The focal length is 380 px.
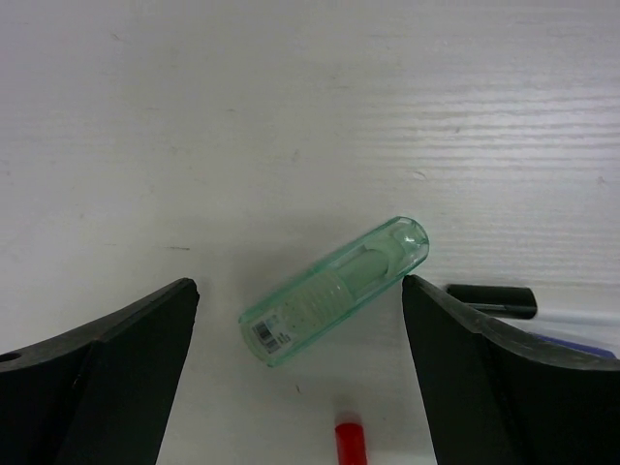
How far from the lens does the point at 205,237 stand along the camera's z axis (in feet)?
0.57

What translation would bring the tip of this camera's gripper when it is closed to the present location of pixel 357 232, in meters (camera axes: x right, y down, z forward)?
(0.025, -0.021, 0.013)

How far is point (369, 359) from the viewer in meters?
0.17

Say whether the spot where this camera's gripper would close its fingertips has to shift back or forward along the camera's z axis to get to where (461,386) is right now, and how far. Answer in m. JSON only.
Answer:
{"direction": "back", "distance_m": 0.058}

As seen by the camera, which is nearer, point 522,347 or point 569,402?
point 569,402

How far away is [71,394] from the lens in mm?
73

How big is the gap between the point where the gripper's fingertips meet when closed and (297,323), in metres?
0.03

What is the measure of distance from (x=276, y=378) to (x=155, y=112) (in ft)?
0.43

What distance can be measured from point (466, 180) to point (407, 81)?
47 millimetres

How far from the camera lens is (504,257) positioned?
0.15 metres

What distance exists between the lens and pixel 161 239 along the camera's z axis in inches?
6.96

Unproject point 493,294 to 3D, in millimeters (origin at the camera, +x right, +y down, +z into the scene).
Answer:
(70, 23, 147)

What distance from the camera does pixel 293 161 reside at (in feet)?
0.54

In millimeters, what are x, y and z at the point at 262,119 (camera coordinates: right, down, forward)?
(-22, -50, 165)

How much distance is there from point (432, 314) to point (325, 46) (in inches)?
4.55

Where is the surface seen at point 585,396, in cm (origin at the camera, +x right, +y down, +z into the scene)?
(3.6, 2.1, 5.0)

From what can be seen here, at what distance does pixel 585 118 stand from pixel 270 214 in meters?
0.13

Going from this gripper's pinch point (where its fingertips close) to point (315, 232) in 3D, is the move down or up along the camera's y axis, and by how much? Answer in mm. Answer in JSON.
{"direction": "up", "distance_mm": 21}

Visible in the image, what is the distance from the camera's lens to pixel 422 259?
0.519 ft

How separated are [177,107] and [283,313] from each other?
0.339 ft

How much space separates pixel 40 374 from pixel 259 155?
0.12 m

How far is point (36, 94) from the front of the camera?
0.18 meters

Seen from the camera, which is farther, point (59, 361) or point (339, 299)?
point (339, 299)

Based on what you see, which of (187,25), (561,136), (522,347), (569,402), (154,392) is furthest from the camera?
(187,25)

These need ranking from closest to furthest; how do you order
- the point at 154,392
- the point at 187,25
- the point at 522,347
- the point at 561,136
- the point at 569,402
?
1. the point at 569,402
2. the point at 522,347
3. the point at 154,392
4. the point at 561,136
5. the point at 187,25

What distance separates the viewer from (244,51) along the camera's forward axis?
0.16m
